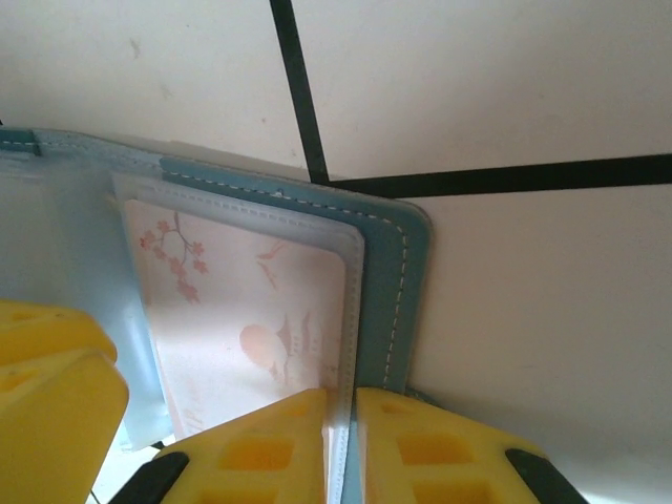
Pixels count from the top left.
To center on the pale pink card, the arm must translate left.
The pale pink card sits 3.5 in from the camera.
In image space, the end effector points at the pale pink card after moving up.
